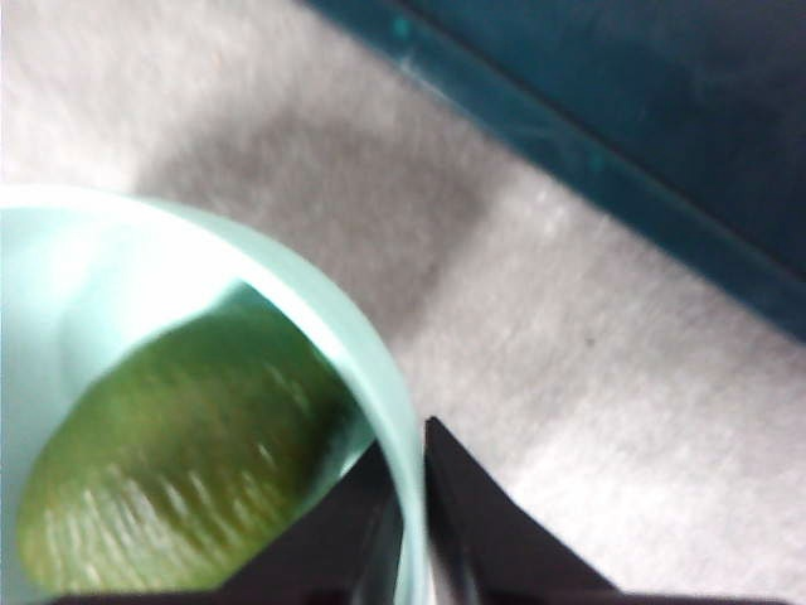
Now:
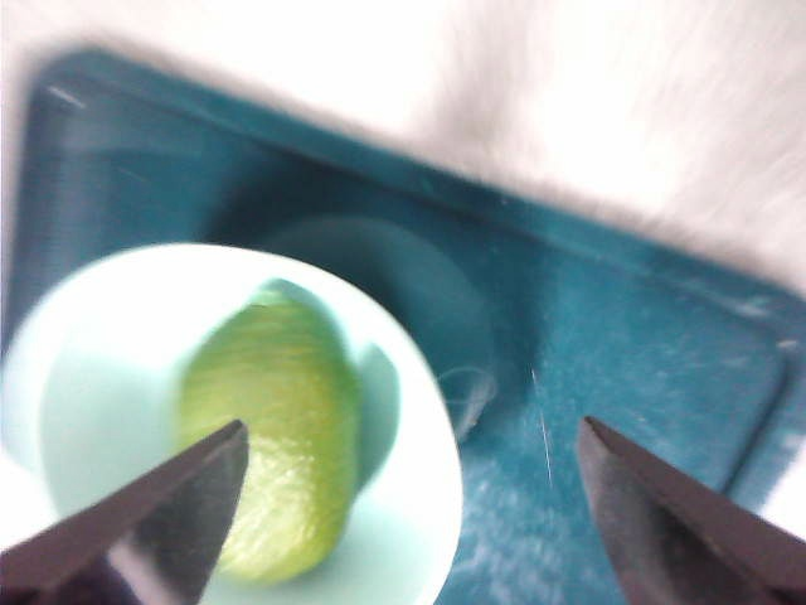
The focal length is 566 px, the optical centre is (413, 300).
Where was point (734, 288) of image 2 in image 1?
out of view
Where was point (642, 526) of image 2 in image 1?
on the gripper
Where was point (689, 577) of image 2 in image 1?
on the gripper
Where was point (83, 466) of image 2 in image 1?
out of view
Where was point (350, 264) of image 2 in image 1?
out of view
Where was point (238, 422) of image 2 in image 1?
on the gripper
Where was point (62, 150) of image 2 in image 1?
out of view
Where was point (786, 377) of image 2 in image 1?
out of view
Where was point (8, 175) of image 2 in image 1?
out of view
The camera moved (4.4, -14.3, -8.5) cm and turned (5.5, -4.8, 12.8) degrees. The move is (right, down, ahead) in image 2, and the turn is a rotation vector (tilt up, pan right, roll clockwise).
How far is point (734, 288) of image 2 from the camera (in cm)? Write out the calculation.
Same point in image 1: out of view, so can't triangulate
Depth by eye ≈ 15.7 cm
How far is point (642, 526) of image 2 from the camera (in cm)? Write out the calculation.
Same point in image 1: it moves with the camera, so can't triangulate
Depth by eye ≈ 9.4 cm
